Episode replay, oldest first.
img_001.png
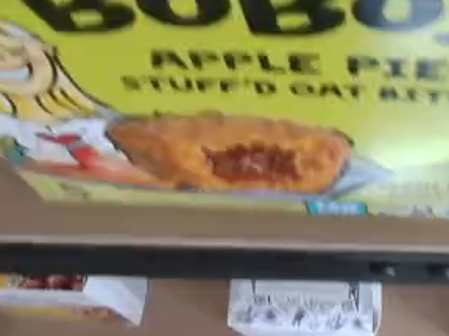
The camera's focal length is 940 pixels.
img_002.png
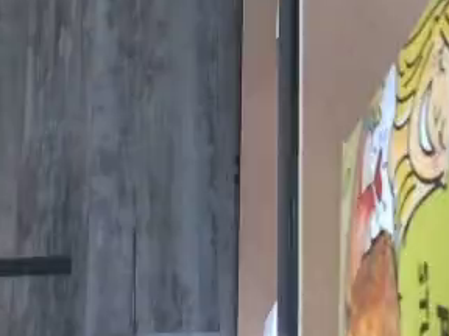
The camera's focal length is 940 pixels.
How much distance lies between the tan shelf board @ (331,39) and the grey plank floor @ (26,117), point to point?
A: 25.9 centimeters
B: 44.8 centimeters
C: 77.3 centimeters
C

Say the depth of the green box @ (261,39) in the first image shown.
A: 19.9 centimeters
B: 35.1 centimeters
A

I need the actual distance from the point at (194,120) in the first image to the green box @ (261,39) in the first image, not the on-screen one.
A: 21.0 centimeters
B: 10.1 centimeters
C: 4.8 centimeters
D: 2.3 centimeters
C

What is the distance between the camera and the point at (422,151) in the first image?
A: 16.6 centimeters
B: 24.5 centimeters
B

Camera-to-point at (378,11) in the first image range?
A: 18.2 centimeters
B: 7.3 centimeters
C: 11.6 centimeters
A

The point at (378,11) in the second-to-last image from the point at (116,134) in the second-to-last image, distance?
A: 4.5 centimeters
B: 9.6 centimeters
B

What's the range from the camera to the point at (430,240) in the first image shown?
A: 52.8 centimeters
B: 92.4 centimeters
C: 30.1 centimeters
C

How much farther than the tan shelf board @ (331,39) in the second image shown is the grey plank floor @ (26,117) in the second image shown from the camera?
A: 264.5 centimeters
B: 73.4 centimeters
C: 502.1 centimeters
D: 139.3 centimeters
B

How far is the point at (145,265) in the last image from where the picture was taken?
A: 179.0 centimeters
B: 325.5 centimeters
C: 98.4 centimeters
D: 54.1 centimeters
C

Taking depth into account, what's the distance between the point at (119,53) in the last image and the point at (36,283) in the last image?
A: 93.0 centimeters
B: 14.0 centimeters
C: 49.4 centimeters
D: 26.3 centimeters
D

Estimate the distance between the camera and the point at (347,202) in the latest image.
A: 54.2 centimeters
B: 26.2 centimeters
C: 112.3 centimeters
B

